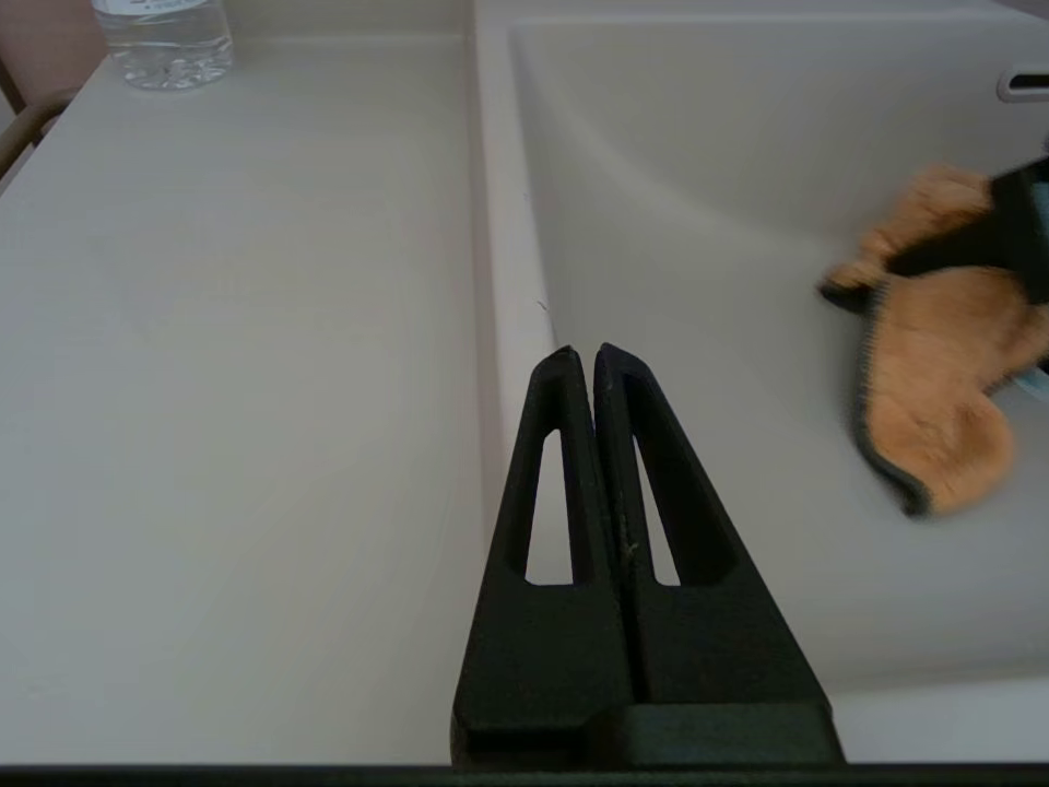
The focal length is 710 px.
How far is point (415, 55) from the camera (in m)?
0.450
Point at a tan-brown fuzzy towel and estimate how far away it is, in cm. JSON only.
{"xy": [957, 331], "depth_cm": 30.7}
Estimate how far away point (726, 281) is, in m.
0.392
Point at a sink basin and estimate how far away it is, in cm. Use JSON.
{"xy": [710, 129], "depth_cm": 37.7}
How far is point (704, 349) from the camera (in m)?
0.359
